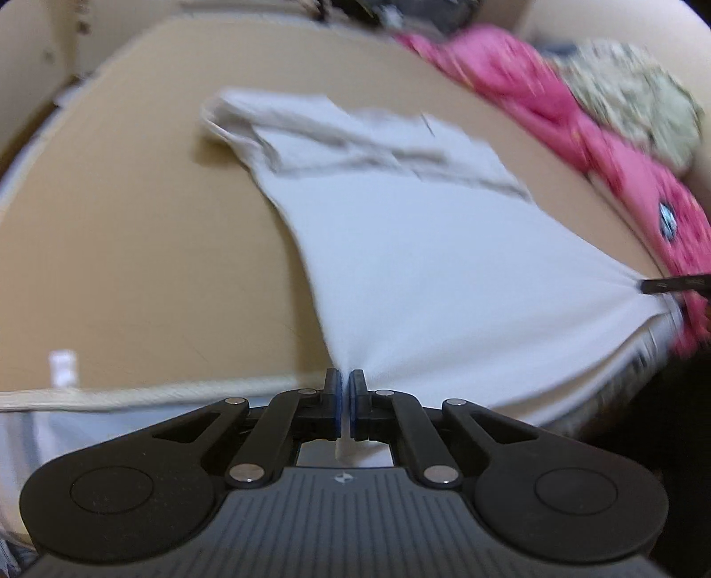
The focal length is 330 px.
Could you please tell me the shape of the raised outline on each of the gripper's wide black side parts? Round or oval
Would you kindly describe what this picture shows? A black gripper is at a white cloth partly spread over a tan surface, with another dark gripper tip at the cloth's right edge and bright pink patterned fabric in the background.
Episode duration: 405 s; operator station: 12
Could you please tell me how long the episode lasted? The episode lasted 405 s.
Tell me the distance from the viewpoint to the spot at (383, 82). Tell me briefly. Roughly 71.3cm.
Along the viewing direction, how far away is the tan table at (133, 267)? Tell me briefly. 23.9cm or so.
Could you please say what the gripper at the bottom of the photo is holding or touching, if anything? It is holding the edge of a white cloth.
